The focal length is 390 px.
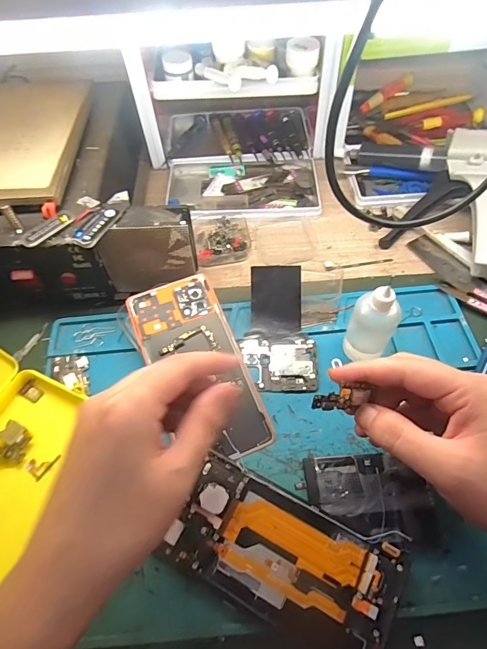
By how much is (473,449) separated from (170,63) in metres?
0.439

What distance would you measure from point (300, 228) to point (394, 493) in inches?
10.88

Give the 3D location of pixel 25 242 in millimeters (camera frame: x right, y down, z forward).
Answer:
(-170, -64, 302)

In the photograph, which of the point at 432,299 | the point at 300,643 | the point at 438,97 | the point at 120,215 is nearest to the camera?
the point at 300,643

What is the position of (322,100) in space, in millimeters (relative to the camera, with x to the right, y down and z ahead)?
(87, -247, 427)

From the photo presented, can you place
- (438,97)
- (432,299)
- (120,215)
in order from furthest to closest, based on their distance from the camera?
1. (438,97)
2. (432,299)
3. (120,215)

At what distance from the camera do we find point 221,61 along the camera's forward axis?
0.422 metres

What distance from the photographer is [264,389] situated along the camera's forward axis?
0.322 meters

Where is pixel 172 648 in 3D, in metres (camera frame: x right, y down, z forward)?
(-0.044, 0.200, 0.239)

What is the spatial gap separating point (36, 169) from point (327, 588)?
38.5 cm

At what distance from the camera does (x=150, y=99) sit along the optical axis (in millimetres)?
417

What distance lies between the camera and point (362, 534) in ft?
0.841

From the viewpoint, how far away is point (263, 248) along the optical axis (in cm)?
41.7

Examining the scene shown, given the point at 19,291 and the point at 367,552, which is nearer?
the point at 367,552

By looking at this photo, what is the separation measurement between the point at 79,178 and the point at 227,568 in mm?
336

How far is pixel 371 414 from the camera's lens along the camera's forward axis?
0.238 metres

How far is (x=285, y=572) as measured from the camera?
0.249 metres

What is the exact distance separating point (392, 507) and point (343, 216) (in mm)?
305

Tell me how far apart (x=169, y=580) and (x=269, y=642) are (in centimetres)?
7.1

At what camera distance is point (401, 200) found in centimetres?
42.6

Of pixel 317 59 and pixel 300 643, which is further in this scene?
pixel 317 59

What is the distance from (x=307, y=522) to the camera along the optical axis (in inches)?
10.38
